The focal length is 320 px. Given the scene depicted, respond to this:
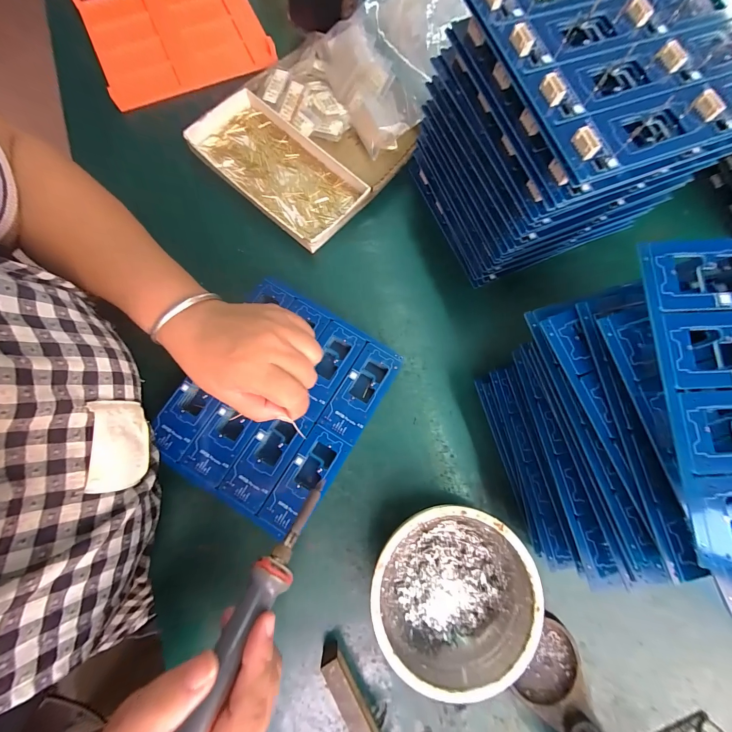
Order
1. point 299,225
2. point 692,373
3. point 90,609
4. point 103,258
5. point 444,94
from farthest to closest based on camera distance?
1. point 299,225
2. point 444,94
3. point 103,258
4. point 90,609
5. point 692,373

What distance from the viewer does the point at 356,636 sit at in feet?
0.882

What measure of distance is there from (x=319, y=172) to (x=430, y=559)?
0.409m

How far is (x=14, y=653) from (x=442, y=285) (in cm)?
38.7

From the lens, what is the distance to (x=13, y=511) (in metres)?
0.170

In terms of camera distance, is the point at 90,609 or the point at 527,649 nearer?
the point at 90,609

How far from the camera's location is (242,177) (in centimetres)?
34.9

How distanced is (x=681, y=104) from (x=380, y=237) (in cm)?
23.8

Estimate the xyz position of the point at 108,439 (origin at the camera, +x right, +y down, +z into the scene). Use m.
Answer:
(-0.168, 0.048, 0.206)

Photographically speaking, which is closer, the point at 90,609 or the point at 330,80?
the point at 90,609

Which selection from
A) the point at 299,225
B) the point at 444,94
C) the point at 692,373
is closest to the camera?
the point at 692,373

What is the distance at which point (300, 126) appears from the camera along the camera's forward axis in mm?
357

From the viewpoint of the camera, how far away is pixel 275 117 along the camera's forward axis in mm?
358

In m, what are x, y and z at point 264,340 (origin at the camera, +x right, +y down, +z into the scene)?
(-0.072, -0.018, 0.224)

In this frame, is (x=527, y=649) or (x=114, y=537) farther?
(x=527, y=649)

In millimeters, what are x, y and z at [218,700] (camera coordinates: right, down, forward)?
(-76, 172, 162)

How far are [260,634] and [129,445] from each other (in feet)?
0.484

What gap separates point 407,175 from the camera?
1.213ft

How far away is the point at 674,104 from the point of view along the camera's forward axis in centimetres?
19.5

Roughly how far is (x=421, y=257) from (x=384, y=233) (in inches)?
1.98

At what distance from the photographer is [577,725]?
0.247 m

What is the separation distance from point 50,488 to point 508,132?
1.221ft

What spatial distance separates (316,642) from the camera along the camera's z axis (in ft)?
0.877
